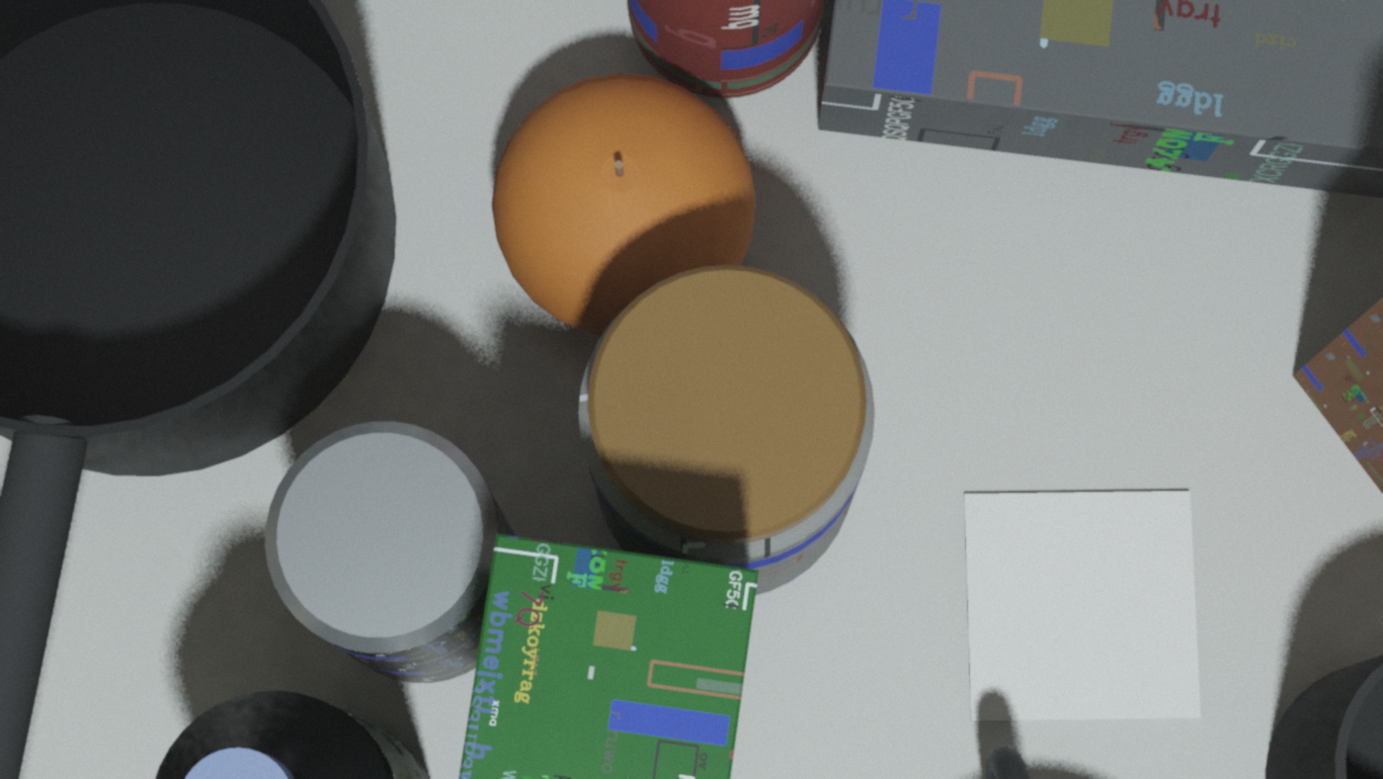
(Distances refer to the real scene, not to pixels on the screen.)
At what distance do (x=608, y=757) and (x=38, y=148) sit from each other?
35.2 cm

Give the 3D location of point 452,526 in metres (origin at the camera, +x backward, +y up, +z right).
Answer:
(-0.741, -0.038, -0.067)

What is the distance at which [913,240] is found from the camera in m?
0.881

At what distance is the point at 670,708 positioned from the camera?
0.651 m

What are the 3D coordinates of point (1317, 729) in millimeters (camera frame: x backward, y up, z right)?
(-785, -101, 186)

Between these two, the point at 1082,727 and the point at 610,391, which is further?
the point at 1082,727

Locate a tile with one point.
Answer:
(1081,606)

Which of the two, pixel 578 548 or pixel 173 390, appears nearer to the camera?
pixel 578 548

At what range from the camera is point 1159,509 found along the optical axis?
86.1 centimetres

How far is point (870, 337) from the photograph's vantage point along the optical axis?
87.5 centimetres

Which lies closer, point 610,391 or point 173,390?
point 610,391

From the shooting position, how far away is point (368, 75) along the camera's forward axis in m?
0.893

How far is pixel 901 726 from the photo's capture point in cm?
85.1

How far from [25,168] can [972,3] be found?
319 millimetres

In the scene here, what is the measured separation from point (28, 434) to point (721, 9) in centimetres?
24.2

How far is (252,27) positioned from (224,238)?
2.91 inches

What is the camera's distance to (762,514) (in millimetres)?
730

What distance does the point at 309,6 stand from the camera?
80.4 centimetres
